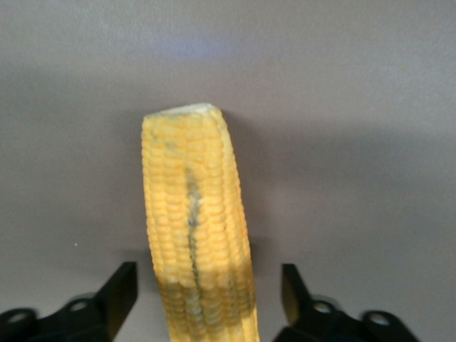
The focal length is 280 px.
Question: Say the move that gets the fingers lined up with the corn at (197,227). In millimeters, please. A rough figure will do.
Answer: 3 mm left, 43 mm up

